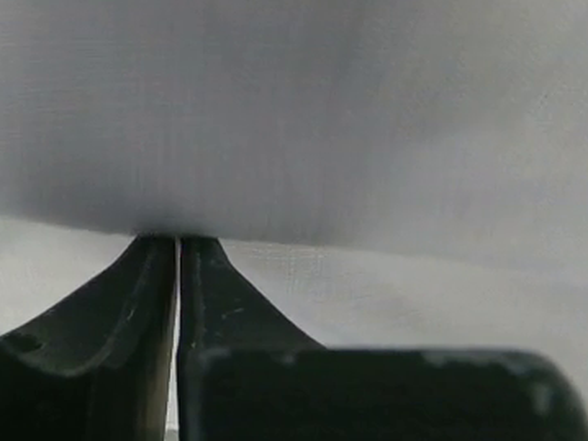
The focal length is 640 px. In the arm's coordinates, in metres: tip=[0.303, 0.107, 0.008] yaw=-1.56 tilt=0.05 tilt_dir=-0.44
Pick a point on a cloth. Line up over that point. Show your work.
Cloth: at (367, 15)
Where the gripper would land: (178, 219)
Gap right in the image ≈ 0.032 m
Gap up in the image ≈ 0.062 m
Image right, in the arm's axes = (cos(yaw), sin(yaw)) = (cos(-1.56), sin(-1.56)) = (0.011, -1.000)
Image up, in the arm's axes = (-sin(yaw), cos(yaw)) = (1.000, 0.011)
Move = gap right · image right + gap up · image up = 0.032 · (0.011, -1.000) + 0.062 · (1.000, 0.011) = (0.062, -0.031) m
Target = tip + move = (0.303, 0.107) + (0.062, -0.031) = (0.365, 0.076) m
Length of the move = √(0.062² + (-0.031)²) = 0.069 m
Lined up already (within 0.02 m)? 0.069 ≥ 0.02, so no
